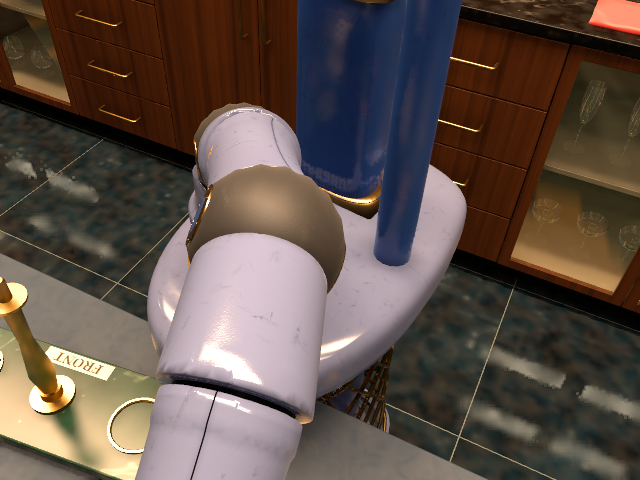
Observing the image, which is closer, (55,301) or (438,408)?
(55,301)

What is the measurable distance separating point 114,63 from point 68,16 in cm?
22.7

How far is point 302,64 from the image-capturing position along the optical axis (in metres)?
0.81

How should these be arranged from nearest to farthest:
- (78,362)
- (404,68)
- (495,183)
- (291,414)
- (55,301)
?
(291,414)
(404,68)
(78,362)
(55,301)
(495,183)

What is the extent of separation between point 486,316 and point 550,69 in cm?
82.4

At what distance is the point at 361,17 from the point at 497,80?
41.09 inches

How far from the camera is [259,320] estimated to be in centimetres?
29.1

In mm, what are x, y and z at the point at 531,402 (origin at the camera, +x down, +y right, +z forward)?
(476, 619, 1791)

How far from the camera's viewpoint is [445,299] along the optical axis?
2.06 m

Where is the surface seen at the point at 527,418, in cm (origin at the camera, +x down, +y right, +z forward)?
(51.2, 59.5, 175.3)

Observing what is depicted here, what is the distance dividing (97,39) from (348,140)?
1.77 meters

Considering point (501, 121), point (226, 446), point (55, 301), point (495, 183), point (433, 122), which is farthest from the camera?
point (495, 183)

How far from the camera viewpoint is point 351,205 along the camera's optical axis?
89.8 cm

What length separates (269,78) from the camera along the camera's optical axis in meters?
2.00

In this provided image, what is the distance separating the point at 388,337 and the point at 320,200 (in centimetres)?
44.4

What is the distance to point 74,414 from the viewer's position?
0.84 metres

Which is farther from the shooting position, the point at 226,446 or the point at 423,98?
the point at 423,98

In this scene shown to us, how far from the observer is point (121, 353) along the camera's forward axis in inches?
36.79

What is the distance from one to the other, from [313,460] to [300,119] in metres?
0.47

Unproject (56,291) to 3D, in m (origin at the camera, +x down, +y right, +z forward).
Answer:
(0.086, -0.438, 1.018)

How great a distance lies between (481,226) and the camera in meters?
1.98

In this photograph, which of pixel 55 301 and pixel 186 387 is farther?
pixel 55 301

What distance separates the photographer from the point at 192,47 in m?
2.07
